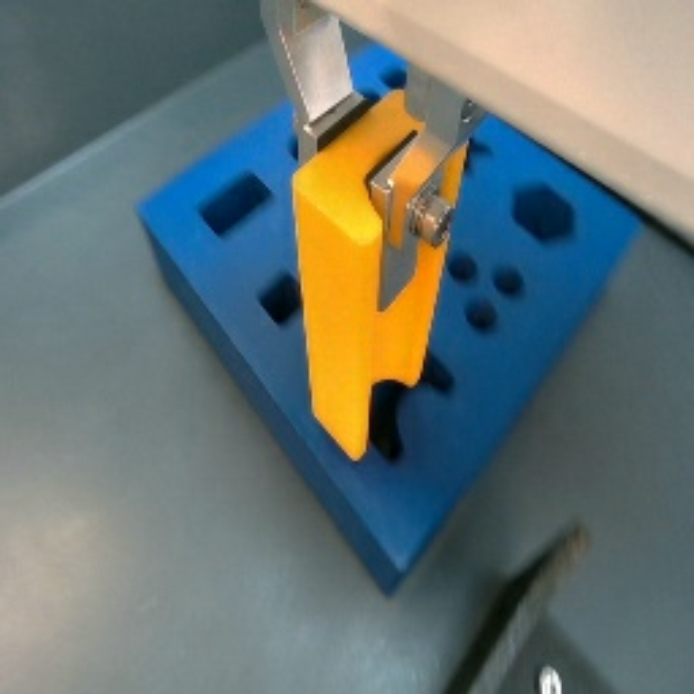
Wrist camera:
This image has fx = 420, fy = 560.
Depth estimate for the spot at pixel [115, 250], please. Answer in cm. 31.8
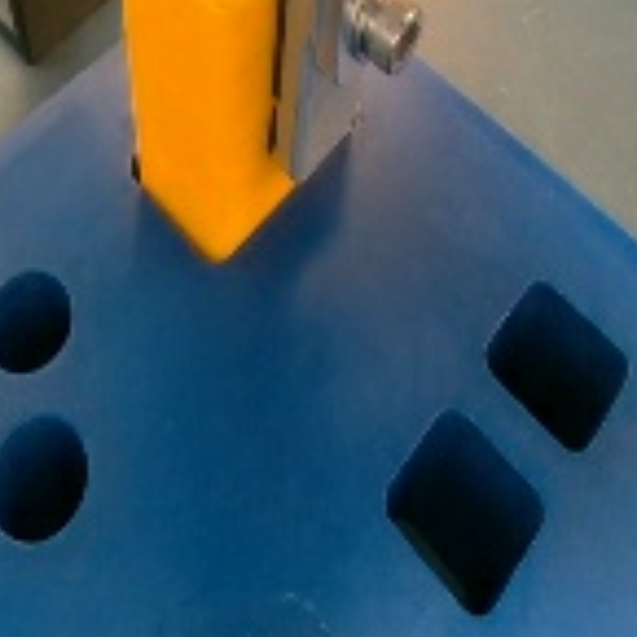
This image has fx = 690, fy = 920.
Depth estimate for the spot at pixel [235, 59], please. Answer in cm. 11.9
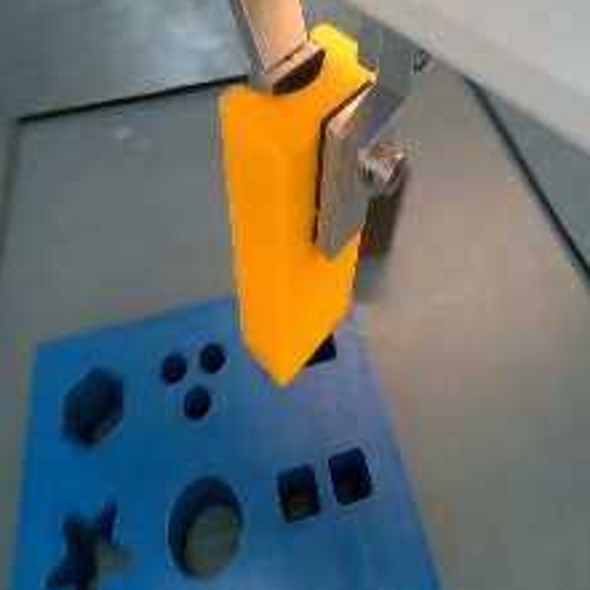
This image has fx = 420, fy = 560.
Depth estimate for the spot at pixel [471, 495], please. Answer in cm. 30.0
